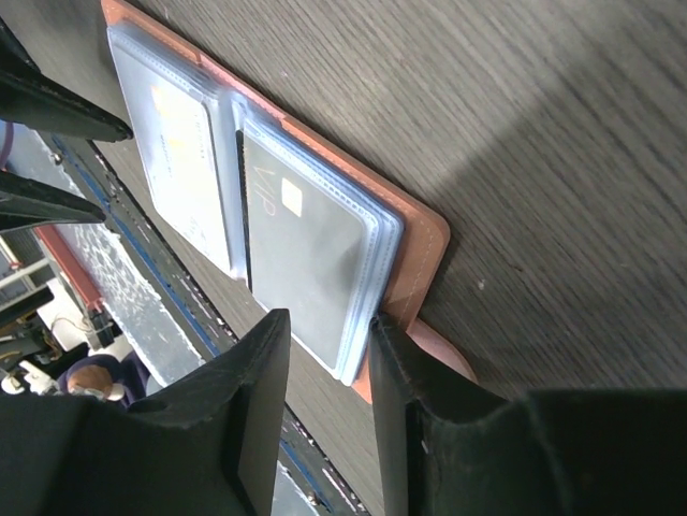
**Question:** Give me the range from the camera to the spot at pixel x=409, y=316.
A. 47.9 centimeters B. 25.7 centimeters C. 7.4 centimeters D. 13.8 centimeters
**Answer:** D. 13.8 centimeters

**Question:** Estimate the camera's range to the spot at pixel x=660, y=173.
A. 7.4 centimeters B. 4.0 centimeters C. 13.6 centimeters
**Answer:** A. 7.4 centimeters

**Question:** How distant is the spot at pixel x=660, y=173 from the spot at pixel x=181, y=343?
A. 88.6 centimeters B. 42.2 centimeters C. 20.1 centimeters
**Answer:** B. 42.2 centimeters

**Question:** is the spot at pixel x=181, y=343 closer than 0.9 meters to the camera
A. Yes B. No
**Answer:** A. Yes

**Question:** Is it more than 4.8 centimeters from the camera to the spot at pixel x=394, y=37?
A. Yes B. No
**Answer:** A. Yes

